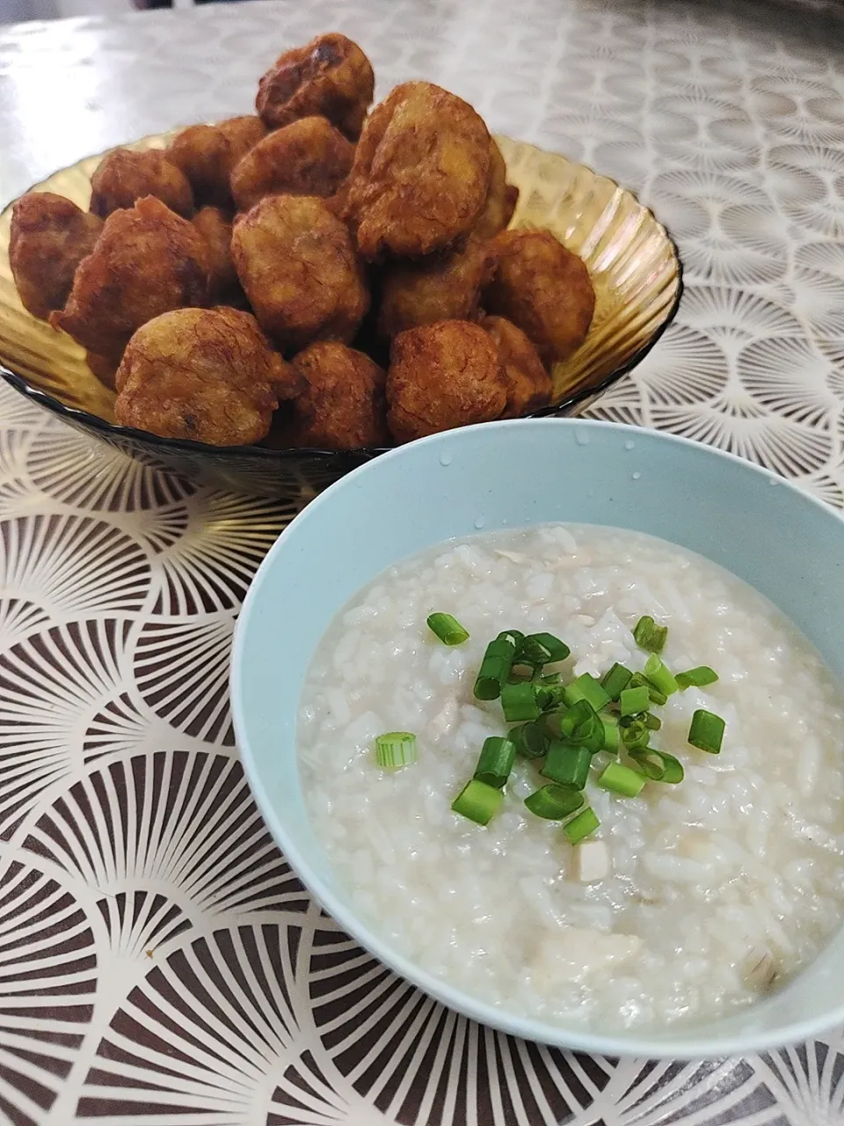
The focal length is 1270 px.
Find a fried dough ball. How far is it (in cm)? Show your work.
Position in the image: (203, 378)
Endpoints: (117, 376), (297, 381)
Size in pixels = √((297 - 117)² + (381 - 376)²) = 180 px
Physical size ≈ 4.7 cm
Distance from the camera = focal length × physical size / size in pixels = 1270 × 4.7 / 180 = 33.2 cm
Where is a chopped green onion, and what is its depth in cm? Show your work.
Position in the image: (495, 667)
Endpoints: (483, 699), (507, 634)
Size in pixels = √((507 - 483)² + (699 - 634)²) = 69 px
Physical size ≈ 1.6 cm
Distance from the camera = focal length × physical size / size in pixels = 1270 × 1.6 / 69 = 29.4 cm
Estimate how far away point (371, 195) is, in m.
0.355
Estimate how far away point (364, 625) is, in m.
0.311
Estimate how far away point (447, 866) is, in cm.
26.8
